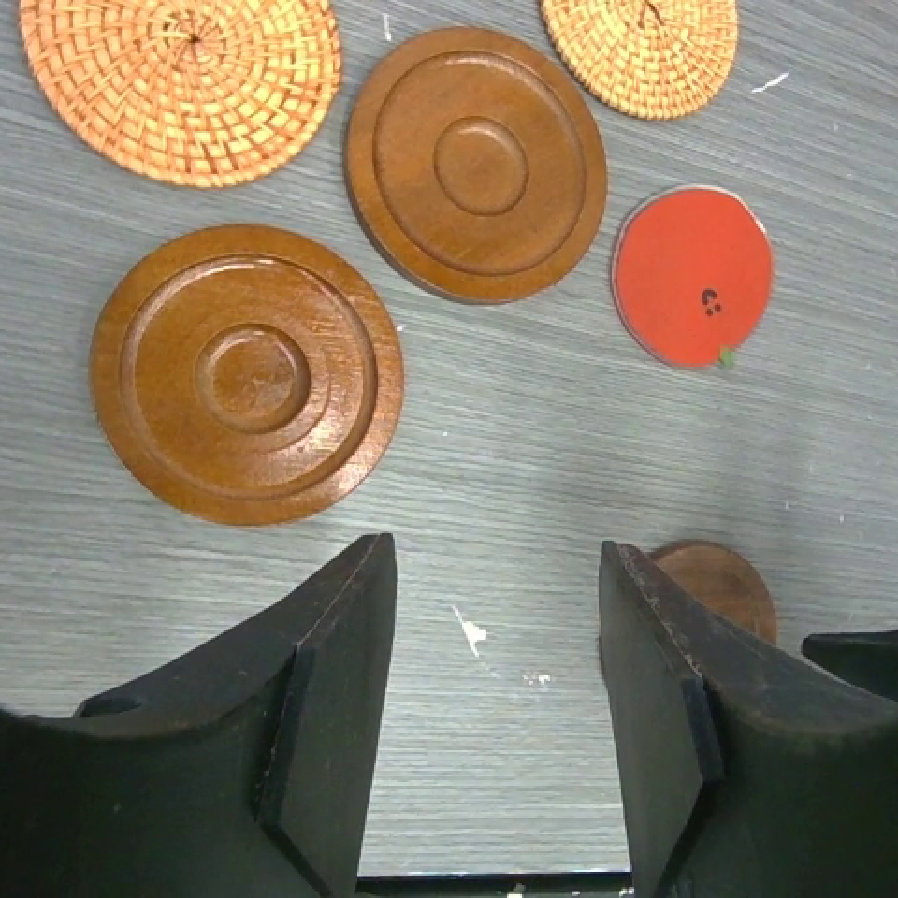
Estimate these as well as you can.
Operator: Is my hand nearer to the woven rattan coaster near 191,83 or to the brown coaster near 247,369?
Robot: the brown coaster
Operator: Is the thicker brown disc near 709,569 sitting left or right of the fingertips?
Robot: right
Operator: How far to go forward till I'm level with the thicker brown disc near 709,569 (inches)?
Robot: approx. 4.4 inches
